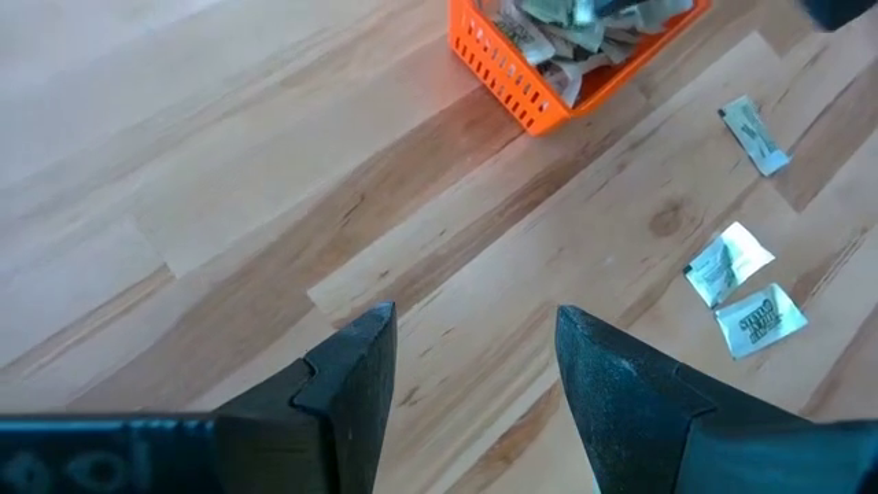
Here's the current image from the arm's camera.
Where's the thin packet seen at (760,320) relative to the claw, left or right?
right
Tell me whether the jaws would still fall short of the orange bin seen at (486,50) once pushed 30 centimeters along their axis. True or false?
False
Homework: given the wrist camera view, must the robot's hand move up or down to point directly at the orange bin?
up
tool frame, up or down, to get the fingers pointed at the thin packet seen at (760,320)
down
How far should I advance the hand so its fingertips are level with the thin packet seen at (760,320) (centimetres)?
17.6
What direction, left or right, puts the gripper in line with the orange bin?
right
